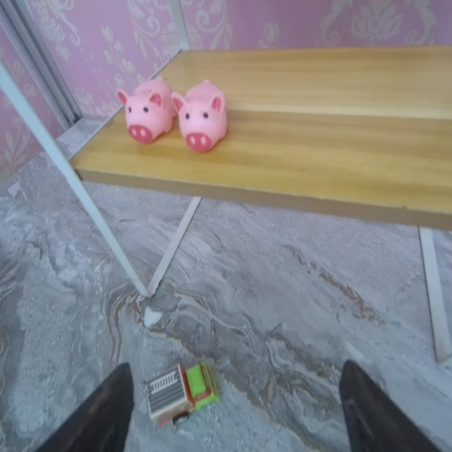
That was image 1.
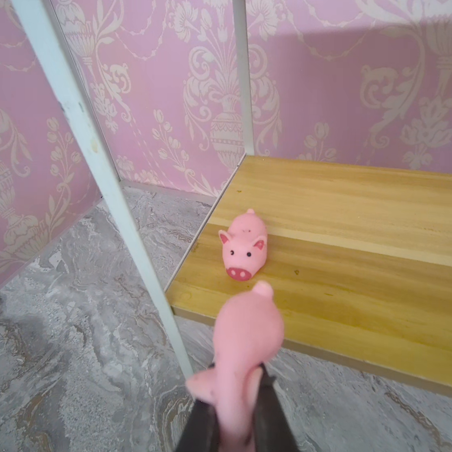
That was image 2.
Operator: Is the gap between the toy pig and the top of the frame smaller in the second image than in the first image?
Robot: no
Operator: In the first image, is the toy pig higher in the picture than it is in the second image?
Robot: yes
